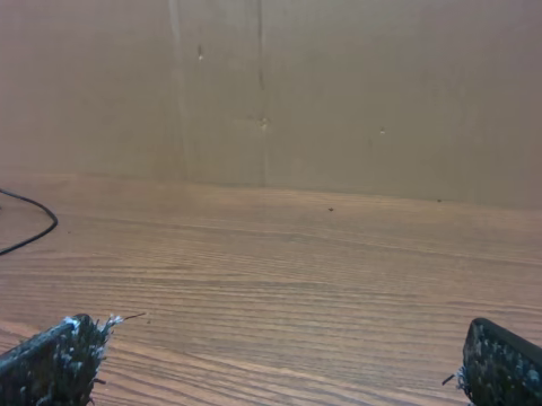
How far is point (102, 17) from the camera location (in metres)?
0.599

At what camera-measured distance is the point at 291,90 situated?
576mm

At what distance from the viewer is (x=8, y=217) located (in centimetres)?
57.4

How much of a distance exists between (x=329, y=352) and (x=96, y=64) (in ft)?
1.960

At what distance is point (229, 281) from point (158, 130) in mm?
362

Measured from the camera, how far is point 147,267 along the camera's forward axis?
0.446m

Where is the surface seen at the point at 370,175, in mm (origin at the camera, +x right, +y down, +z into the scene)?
(167, -46, 603)

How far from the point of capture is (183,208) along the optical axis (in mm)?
588

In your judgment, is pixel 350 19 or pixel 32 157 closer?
pixel 350 19

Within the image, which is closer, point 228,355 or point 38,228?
point 228,355

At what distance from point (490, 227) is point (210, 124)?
0.468m

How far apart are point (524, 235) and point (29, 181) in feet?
2.757

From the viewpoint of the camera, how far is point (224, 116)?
0.621m

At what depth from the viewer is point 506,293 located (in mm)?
379

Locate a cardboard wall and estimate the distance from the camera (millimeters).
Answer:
(383,91), 544 millimeters

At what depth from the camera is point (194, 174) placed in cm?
68.1

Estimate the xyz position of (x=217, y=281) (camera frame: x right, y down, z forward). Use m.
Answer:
(-0.060, 0.088, 0.416)

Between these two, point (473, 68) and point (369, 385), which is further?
point (473, 68)
